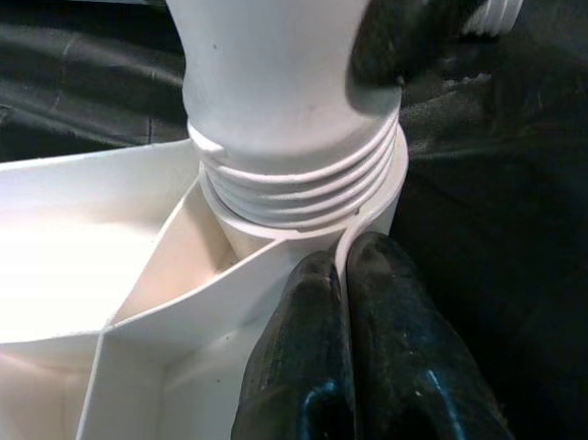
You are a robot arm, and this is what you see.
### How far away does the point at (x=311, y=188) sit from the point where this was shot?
8.3 cm

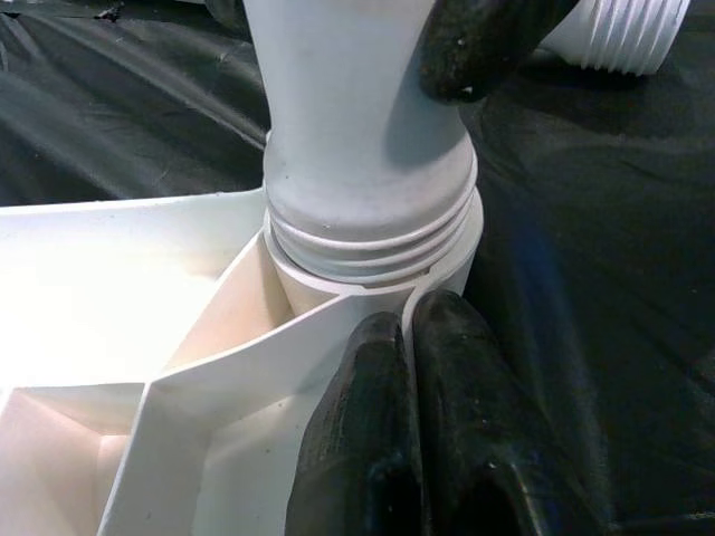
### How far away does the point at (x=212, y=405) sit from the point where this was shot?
12.3 cm

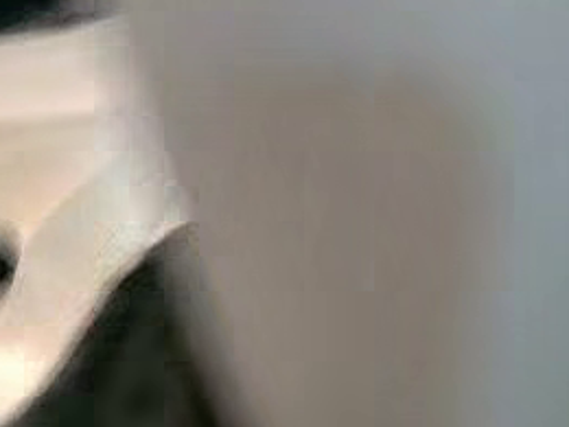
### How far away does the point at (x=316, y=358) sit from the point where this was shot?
6.5 cm

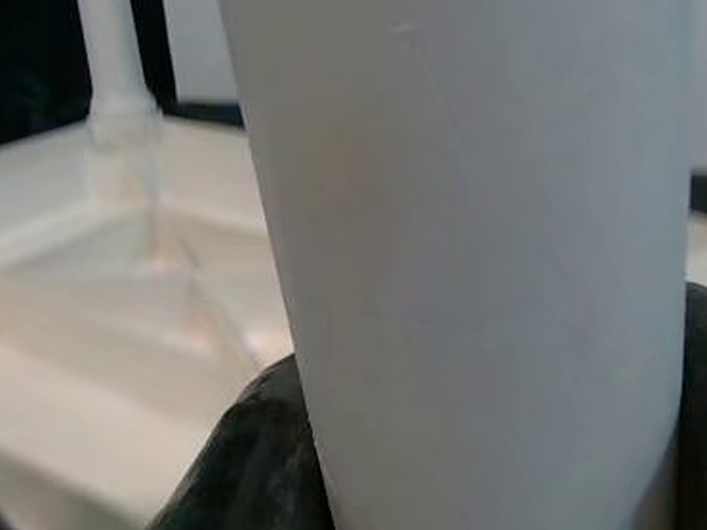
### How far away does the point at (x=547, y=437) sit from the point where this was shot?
6.0 cm

